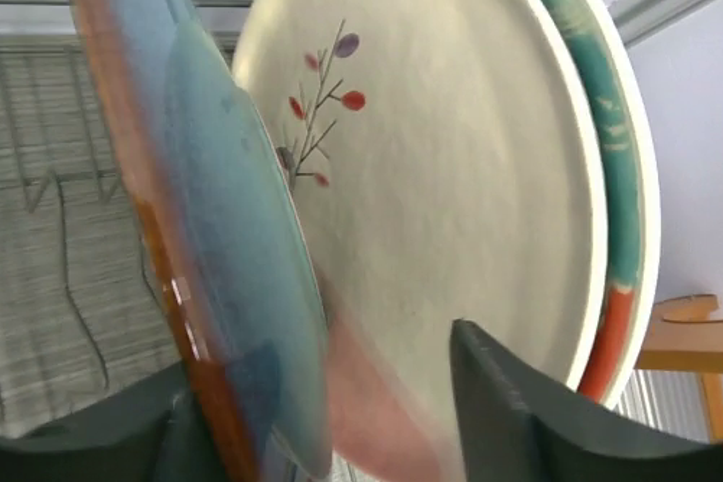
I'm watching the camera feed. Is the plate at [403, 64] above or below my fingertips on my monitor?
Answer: Above.
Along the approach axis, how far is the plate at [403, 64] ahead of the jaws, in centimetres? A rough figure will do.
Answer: Approx. 9 centimetres.
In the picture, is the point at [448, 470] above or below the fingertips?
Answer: Below.
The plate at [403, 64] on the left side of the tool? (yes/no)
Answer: No.
